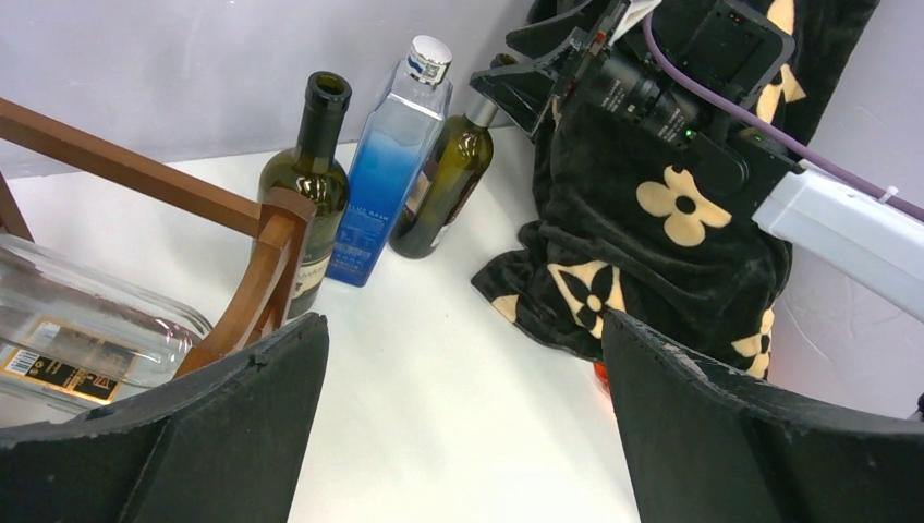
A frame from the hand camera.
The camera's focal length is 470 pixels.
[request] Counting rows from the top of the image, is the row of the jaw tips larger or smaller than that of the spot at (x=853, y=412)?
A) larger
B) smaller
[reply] B
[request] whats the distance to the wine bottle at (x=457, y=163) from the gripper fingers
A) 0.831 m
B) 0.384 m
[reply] B
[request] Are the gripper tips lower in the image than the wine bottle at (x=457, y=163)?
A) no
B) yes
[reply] B
